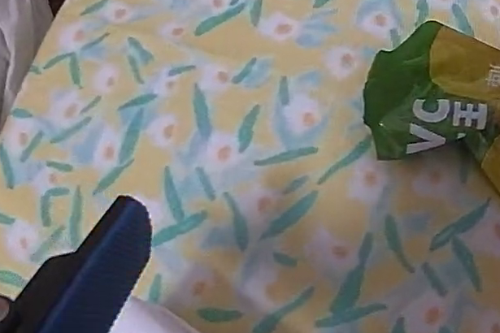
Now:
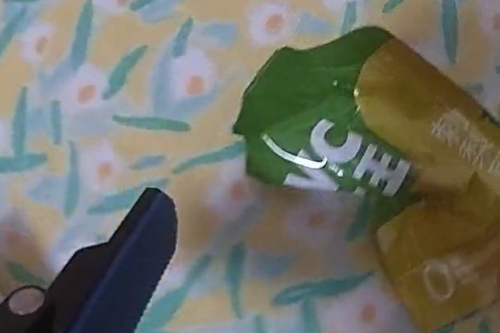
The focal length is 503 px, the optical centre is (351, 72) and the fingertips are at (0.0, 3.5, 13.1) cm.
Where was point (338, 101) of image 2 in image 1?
[421, 84]
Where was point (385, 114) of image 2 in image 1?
[454, 82]
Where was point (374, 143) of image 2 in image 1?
[457, 100]
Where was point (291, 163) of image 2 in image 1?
[408, 134]
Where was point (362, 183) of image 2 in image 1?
[460, 129]
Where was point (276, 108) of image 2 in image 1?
[386, 99]
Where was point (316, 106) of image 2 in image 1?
[408, 94]
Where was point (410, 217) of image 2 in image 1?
[498, 146]
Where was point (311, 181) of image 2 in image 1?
[426, 143]
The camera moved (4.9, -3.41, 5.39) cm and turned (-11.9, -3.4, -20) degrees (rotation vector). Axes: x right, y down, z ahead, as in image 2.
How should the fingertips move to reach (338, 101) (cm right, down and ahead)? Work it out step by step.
In image 1: (421, 84)
Lens distortion: small
Corrected for the turn = (421, 84) rotated by (11.9, 3.4, 20) degrees = (462, 9)
Parallax in x = 462 - 338 = 124 px
Pixels from centre = 462 - 351 = 111 px
Depth = (focal length * move right - pixels from centre * move ahead) / parallax = (503 * 4.9 - 111 * 5.39) / 124 = (2464.7 - 598.29) / 124 = 1866.41 / 124 = 15.1 cm
Right of the camera = (x - centre x) * depth / focal length = (338 - 351) * 15.1 / 503 = -0.4 cm
Down from the camera = (y - centre y) * depth / focal length = (101 - 72) * 15.1 / 503 = 0.9 cm
Offset = (right, down, depth) - fingertips = (-0.4, 0.9, 15.1) - (0.0, 3.5, 13.1) = (-0.4, -2.6, 2.0) cm
Would closing now pinch that exact spot? no
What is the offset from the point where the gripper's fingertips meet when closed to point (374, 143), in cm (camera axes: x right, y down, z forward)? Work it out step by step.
In image 1: (457, 100)
Lens distortion: small
Corrected for the turn = (457, 100) rotated by (11.9, 3.4, 20) degrees = (490, 37)
Parallax in x = 490 - 374 = 116 px
Pixels from centre = 490 - 351 = 139 px
Depth = (focal length * move right - pixels from centre * move ahead) / parallax = (503 * 4.9 - 139 * 5.39) / 116 = (2464.7 - 749.21) / 116 = 1715.49 / 116 = 14.8 cm
Right of the camera = (x - centre x) * depth / focal length = (374 - 351) * 14.8 / 503 = 0.7 cm
Down from the camera = (y - centre y) * depth / focal length = (143 - 72) * 14.8 / 503 = 2.1 cm
Offset = (right, down, depth) - fingertips = (0.7, 2.1, 14.8) - (0.0, 3.5, 13.1) = (0.7, -1.4, 1.7) cm
Would closing now pinch that exact spot? no
